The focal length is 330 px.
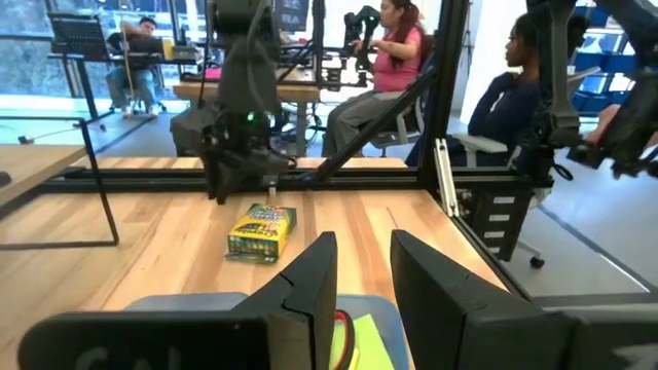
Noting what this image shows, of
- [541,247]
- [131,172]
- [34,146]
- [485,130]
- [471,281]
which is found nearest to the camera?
[471,281]

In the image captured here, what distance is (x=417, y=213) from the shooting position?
1.977 feet

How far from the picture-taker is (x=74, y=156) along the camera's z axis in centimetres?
39.1

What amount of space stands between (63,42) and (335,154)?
404.0 cm

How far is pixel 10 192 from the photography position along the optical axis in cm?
30.1

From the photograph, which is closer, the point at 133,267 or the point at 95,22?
the point at 133,267

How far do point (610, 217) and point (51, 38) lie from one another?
5.359m

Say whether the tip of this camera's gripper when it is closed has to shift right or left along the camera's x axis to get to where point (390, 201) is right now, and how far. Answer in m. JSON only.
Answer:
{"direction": "right", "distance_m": 0.101}

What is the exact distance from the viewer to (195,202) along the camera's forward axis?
1.958ft

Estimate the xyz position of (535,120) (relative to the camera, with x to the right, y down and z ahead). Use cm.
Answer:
(42.8, -14.2, 69.7)

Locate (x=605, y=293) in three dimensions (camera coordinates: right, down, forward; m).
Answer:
(1.462, 0.565, 1.766)

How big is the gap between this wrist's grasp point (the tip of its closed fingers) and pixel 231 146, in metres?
0.367

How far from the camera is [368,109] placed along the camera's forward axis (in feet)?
7.216

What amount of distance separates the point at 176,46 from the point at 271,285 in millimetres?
4037

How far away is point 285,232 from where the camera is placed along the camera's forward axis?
0.484 meters

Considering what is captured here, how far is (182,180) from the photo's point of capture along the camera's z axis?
643mm

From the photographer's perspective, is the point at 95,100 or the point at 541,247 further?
the point at 95,100

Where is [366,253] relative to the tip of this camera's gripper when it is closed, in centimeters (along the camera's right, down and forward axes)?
(4.0, 7.6, 37.6)

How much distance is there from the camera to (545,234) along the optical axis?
2291mm

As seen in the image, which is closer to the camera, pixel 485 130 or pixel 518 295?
pixel 518 295

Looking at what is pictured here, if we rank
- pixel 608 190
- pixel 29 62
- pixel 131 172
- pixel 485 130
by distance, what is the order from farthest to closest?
1. pixel 29 62
2. pixel 608 190
3. pixel 485 130
4. pixel 131 172

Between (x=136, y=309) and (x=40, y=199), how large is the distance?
387 mm

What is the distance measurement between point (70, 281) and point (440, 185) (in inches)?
23.12

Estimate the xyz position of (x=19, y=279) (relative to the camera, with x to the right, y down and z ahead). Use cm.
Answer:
(-38.1, 11.1, 40.1)

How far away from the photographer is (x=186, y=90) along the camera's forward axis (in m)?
1.755

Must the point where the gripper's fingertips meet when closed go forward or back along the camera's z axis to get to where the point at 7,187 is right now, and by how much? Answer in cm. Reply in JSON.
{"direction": "forward", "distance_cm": 18.7}

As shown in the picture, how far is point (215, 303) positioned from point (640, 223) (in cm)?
324.7
